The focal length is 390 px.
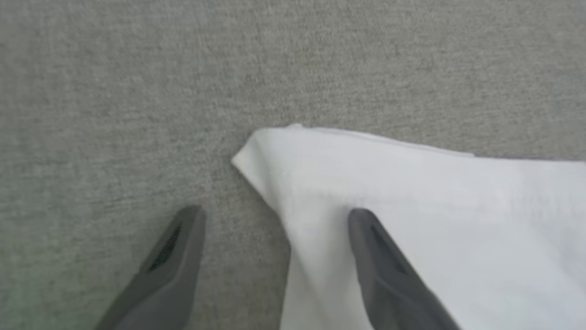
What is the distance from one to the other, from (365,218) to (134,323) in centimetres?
6.1

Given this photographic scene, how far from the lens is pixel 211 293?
10.5 centimetres

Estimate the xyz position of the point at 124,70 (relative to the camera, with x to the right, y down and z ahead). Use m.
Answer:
(-0.049, -0.027, 0.114)

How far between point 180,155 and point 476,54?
0.11 m

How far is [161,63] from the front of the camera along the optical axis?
0.12m

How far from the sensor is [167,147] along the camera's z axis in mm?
111

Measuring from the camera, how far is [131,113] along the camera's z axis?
4.38 inches

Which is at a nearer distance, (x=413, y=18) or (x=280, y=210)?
(x=280, y=210)

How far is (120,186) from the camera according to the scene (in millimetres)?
106

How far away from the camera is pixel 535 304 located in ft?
0.41

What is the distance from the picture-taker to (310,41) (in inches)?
5.17

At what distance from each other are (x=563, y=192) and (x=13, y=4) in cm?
18.8

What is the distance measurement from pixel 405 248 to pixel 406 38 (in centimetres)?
7.4

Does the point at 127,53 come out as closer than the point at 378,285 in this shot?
No

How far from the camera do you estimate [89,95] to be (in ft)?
0.36

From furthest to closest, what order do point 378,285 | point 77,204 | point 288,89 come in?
point 288,89
point 77,204
point 378,285

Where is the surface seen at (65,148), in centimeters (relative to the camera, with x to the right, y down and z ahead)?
(-6.2, -0.4, 10.5)

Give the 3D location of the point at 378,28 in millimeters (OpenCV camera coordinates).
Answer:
(30, -47, 139)

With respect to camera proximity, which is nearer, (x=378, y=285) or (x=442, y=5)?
(x=378, y=285)

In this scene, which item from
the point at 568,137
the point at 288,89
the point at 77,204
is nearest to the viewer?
the point at 77,204

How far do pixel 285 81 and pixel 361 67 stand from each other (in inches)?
1.07

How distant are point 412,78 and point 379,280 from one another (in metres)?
0.08

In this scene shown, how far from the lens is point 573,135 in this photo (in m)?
0.15
